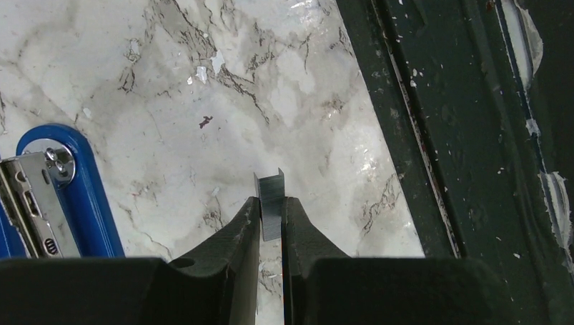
What is the depth value of the point at <525, 187>, in meters? -> I'd say 0.191 m.
What is the depth value of the point at <479, 170>, in meters? -> I'd say 0.189 m.
What is the depth value of the point at <170, 166>, in meters? -> I'd say 0.179 m.
